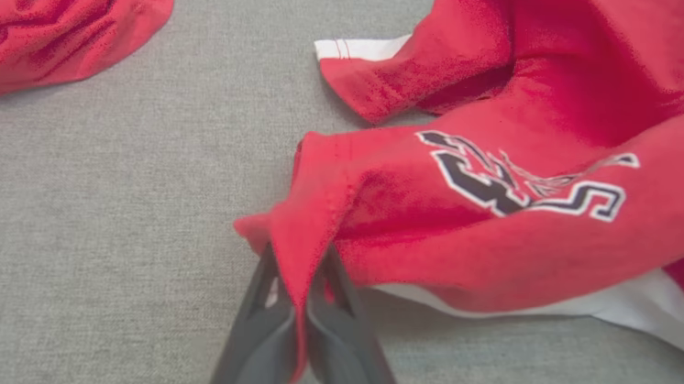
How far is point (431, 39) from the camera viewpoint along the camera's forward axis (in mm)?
198

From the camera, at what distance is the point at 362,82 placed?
20.9cm

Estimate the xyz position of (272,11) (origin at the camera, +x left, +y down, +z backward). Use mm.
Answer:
(42, -110, -271)

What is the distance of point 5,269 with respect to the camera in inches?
5.92

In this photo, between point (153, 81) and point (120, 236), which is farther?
point (153, 81)

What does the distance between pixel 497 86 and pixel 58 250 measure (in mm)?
193

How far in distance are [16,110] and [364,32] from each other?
0.185 metres

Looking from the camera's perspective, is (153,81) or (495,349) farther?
(153,81)

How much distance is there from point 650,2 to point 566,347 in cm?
13.2

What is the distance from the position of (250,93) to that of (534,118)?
0.126m

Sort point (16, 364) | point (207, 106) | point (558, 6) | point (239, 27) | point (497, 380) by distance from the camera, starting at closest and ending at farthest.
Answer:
point (16, 364) → point (497, 380) → point (558, 6) → point (207, 106) → point (239, 27)

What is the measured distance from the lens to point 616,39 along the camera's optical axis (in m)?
0.168

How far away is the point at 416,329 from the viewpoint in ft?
0.531

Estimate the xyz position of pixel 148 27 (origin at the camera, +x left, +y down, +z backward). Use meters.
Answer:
(0.104, -0.088, -0.233)

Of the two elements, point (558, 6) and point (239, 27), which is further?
point (239, 27)

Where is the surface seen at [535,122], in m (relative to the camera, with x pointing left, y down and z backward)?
(-0.076, -0.028, -0.186)

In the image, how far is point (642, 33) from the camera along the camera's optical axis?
0.170 metres

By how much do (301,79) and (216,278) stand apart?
0.378 ft

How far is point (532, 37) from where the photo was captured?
0.191 meters

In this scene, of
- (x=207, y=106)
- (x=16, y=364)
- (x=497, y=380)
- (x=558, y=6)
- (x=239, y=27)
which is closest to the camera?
(x=16, y=364)

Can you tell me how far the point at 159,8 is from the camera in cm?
24.3

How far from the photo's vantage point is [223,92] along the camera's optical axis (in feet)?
0.708
